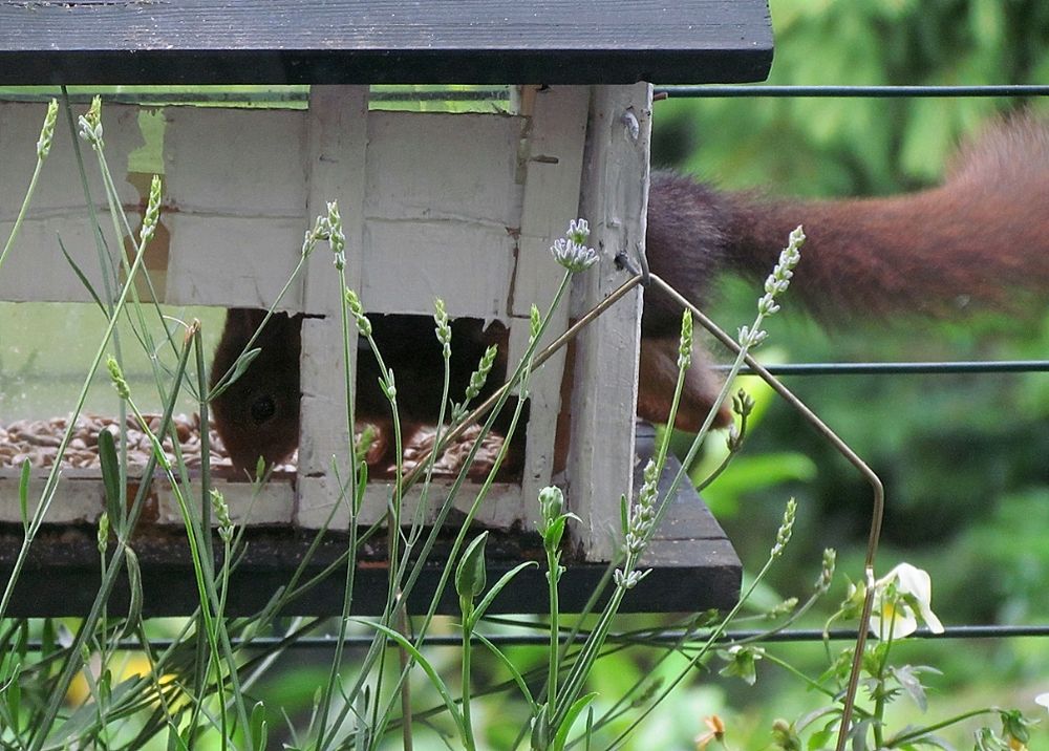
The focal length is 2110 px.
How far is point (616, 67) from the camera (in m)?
0.841
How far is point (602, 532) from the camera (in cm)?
97.3
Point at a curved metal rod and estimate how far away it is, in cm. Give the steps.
Pixel: (535, 364)
Endpoints: (405, 477), (642, 274)
Apparent size = sqrt((642 - 405)^2 + (477 - 274)^2) = 312 px
Real size: about 11.7 cm
Distance = focal length * real size / apparent size = 2110 * 11.7 / 312 = 79.1 cm
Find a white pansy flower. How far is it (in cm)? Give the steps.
Pixel: (903, 603)
Endpoints: (893, 637), (915, 566)
Apparent size = sqrt((915 - 893)^2 + (637 - 566)^2) = 74 px
Real size: about 3.0 cm
Distance = focal length * real size / apparent size = 2110 * 3.0 / 74 = 85.5 cm
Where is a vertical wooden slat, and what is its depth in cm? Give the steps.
Pixel: (618, 323)
Endpoints: (597, 558), (622, 88)
Apparent size = sqrt((622 - 597)^2 + (558 - 88)^2) = 471 px
Real size: about 21.3 cm
Distance = focal length * real size / apparent size = 2110 * 21.3 / 471 = 95.4 cm
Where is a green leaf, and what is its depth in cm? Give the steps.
Pixel: (425, 669)
Endpoints: (362, 618), (465, 736)
Apparent size = sqrt((465 - 362)^2 + (736 - 618)^2) = 157 px
Real size: about 5.3 cm
Distance = focal length * real size / apparent size = 2110 * 5.3 / 157 = 71.2 cm
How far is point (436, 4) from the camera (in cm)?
86.1
